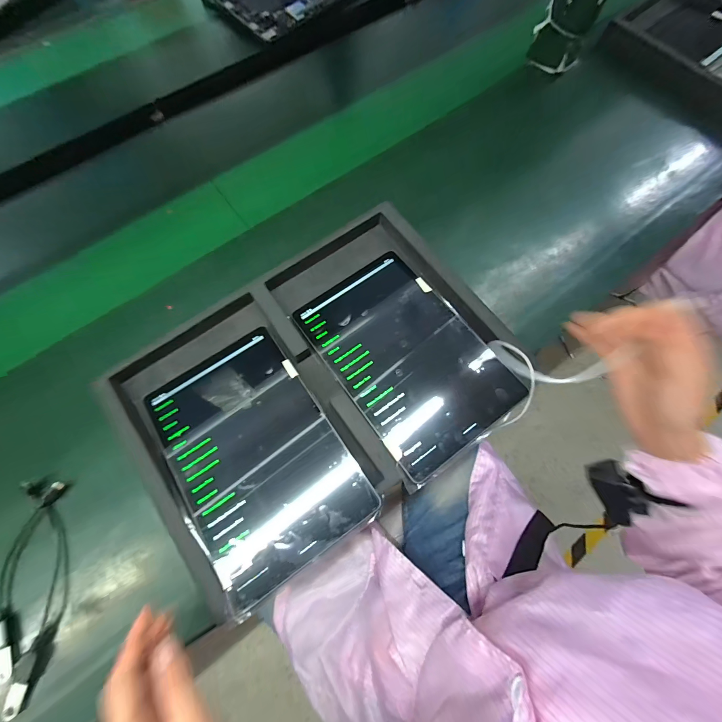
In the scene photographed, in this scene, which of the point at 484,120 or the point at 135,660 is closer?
the point at 135,660

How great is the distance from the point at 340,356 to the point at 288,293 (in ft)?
0.393

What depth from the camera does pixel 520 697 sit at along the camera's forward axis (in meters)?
0.211

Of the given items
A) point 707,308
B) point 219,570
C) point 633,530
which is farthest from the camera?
point 707,308

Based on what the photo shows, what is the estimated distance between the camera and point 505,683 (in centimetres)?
24.3

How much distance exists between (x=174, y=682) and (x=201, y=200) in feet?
1.849

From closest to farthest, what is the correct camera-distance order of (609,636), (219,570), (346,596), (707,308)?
1. (609,636)
2. (219,570)
3. (346,596)
4. (707,308)

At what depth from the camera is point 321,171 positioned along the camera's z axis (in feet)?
1.695

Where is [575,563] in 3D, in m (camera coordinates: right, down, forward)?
(0.662, 0.625, 0.980)

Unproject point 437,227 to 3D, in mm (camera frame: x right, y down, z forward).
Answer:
(242, -422, 1002)

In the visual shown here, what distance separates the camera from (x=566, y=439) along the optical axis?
1073 mm

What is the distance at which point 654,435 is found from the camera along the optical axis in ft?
0.966

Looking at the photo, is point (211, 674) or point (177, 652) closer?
point (177, 652)

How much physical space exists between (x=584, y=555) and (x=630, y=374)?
0.992 meters

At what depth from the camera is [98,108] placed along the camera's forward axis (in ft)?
2.396

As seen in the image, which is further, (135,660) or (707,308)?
(707,308)

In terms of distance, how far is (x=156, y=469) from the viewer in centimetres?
33.6

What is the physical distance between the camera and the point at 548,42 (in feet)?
1.718

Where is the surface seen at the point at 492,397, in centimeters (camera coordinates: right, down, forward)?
(14.7, 4.0, 35.4)

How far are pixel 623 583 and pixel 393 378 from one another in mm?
270

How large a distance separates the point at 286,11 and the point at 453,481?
952 millimetres

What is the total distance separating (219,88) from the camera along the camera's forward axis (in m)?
0.576

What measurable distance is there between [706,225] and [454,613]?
0.934 metres
